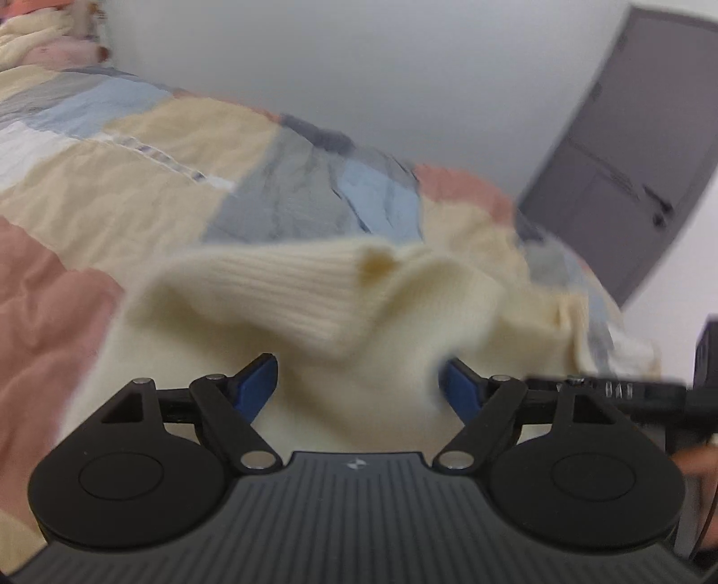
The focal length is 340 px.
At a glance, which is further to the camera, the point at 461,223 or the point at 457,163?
the point at 457,163

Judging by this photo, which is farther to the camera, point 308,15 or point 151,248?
point 308,15

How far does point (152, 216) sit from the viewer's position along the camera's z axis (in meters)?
0.266

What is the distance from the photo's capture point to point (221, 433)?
0.224 ft

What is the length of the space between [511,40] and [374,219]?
4.979ft

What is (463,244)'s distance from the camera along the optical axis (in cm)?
51.1

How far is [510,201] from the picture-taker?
67.6 cm

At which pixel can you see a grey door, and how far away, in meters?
(628,171), 1.075 meters

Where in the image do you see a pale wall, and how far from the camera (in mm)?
(359,68), 1304 mm

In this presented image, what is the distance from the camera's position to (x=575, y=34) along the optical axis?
1133 mm

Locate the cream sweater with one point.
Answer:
[314, 288]

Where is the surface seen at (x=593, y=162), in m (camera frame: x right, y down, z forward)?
(1.178, -0.593, 1.300)

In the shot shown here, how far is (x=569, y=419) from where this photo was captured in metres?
0.068

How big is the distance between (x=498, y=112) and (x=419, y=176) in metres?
1.190

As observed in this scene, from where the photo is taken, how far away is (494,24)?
115.6 cm

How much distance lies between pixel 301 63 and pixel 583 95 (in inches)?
60.15

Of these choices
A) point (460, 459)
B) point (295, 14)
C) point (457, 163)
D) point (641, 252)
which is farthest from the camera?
point (457, 163)

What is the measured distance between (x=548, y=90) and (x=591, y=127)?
11.97 inches

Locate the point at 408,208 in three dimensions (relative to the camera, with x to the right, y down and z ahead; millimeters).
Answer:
(84, -120, 543)

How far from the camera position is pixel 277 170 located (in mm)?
447
